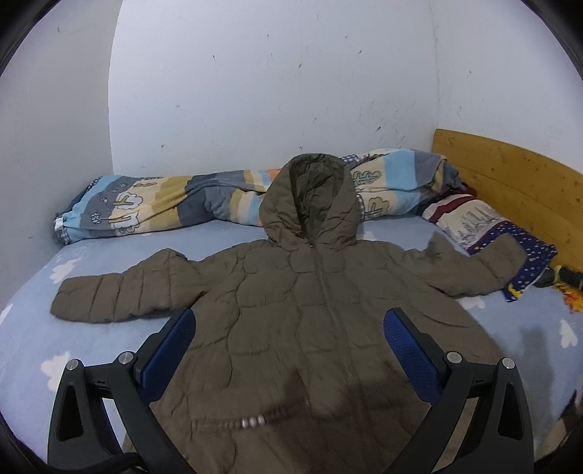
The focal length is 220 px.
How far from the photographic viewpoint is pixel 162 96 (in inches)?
32.75

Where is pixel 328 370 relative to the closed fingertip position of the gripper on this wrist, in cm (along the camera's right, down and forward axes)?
(4.7, 12.1, 10.9)

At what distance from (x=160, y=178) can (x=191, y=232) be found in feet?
1.39

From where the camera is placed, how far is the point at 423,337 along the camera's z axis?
0.249ft

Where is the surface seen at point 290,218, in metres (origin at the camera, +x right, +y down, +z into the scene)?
(0.003, -0.058, 0.528)

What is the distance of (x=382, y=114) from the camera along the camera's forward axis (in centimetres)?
99.9

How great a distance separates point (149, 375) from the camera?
58 millimetres

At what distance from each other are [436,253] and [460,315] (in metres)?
0.17

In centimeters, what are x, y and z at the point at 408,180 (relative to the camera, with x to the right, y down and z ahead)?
(42.5, -22.4, 69.8)

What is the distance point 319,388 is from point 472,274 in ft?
1.41

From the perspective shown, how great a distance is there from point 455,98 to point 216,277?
1.47 metres

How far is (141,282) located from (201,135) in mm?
884

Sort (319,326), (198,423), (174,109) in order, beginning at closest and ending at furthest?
1. (198,423)
2. (319,326)
3. (174,109)

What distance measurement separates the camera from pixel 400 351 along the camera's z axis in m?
0.09

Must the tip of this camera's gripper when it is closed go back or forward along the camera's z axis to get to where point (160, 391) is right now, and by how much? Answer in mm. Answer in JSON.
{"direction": "back", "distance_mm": 70}

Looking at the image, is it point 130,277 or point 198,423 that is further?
point 130,277

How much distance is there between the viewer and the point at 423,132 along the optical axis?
105.2 cm

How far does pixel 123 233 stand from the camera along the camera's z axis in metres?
0.62

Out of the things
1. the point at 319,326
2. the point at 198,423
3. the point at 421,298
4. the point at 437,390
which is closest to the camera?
the point at 437,390

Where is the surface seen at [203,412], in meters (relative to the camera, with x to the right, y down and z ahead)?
(-0.096, 0.187, 0.182)

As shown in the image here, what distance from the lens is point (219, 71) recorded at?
32.34 inches

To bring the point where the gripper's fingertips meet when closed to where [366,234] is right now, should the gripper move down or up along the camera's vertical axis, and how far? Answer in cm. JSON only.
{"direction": "up", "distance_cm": 6.3}

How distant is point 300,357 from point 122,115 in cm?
139.9

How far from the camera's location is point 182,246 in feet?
1.90

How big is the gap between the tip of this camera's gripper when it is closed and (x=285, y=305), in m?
0.22

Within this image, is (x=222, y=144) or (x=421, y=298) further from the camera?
(x=222, y=144)

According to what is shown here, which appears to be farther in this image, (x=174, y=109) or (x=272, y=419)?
(x=174, y=109)
